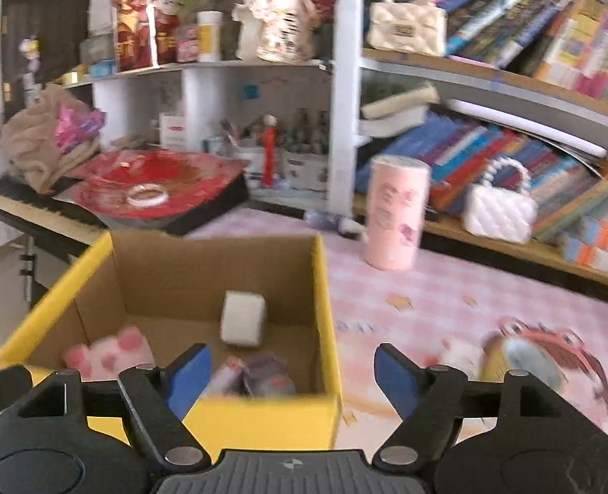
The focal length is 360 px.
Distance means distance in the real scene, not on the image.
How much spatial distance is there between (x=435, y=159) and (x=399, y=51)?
0.217 metres

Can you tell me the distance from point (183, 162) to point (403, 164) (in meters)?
0.501

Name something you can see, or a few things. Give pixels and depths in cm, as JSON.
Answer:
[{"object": "white foam block", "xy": [243, 318], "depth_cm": 37.2}, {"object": "pink plush toy", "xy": [109, 354], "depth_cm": 26.4}, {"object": "pink cup", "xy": [397, 213], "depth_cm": 51.2}, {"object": "table", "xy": [426, 300], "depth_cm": 48.8}, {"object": "yellow cardboard box", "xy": [265, 422], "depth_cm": 19.3}]

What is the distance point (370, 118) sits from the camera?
2.083 ft

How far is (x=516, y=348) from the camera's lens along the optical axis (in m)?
0.334

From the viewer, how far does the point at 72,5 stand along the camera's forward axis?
1.140 meters

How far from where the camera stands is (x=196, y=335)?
0.401 meters

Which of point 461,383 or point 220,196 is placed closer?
point 461,383

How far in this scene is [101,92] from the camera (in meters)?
0.936

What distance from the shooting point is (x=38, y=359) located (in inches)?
8.95

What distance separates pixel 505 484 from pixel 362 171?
677mm

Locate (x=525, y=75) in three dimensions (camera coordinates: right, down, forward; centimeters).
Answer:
(39.4, -30.7, 50.7)

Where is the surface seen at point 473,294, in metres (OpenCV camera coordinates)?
(0.257, 0.069, 0.508)

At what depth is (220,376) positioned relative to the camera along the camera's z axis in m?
0.307

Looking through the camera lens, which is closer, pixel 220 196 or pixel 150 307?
pixel 150 307

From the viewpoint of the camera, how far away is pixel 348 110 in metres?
0.598

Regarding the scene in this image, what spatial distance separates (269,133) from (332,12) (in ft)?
0.934

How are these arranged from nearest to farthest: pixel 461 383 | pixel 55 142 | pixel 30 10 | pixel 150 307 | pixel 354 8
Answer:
pixel 461 383 → pixel 150 307 → pixel 354 8 → pixel 55 142 → pixel 30 10
